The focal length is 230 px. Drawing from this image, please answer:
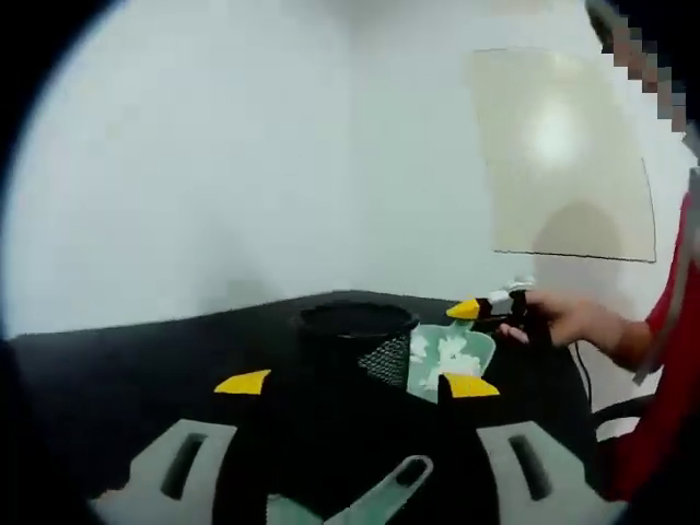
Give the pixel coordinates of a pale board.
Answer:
(563, 152)

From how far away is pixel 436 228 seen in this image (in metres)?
0.669

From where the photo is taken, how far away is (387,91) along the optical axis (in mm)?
719

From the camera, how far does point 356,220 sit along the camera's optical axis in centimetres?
86.6

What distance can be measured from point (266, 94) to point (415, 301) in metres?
0.793

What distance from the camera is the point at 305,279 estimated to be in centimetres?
74.2

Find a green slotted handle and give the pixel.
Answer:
(388, 489)

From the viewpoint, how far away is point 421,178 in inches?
27.01

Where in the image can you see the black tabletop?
[132,372]

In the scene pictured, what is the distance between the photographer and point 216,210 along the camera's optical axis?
0.490 meters

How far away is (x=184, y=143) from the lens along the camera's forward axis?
1.256 feet

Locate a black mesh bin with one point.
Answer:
(357, 325)

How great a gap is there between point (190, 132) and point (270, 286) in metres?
0.493

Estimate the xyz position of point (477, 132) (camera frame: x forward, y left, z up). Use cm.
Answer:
(54.6, -36.7, 41.9)

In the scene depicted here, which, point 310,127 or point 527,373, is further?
point 310,127

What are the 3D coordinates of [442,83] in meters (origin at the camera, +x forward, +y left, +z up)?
(0.579, -0.301, 0.660)

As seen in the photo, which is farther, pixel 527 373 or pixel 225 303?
pixel 225 303

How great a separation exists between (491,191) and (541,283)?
0.292 meters

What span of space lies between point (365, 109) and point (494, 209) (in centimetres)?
65.0

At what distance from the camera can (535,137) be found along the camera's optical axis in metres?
0.429

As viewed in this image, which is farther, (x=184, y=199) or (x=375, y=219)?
(x=375, y=219)
